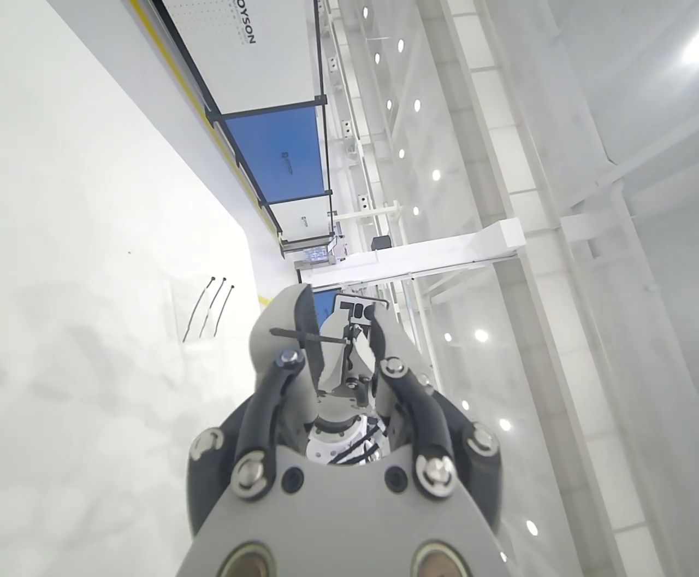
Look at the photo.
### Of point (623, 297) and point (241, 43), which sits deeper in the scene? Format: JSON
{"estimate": "point (623, 297)"}

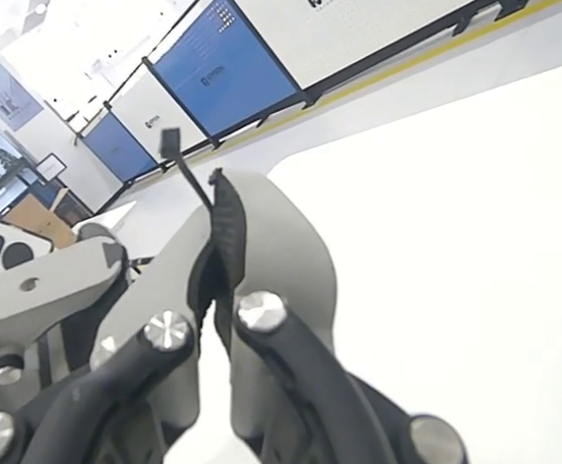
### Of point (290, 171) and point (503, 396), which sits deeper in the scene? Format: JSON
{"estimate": "point (290, 171)"}

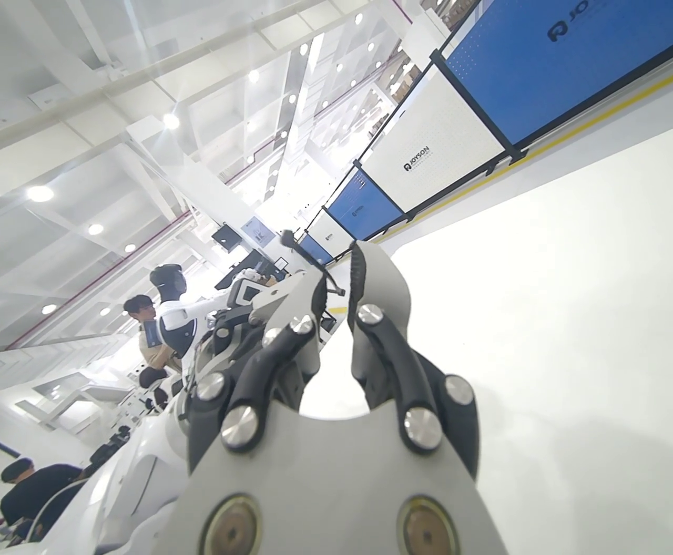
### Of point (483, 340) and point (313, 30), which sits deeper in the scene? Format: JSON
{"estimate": "point (313, 30)"}

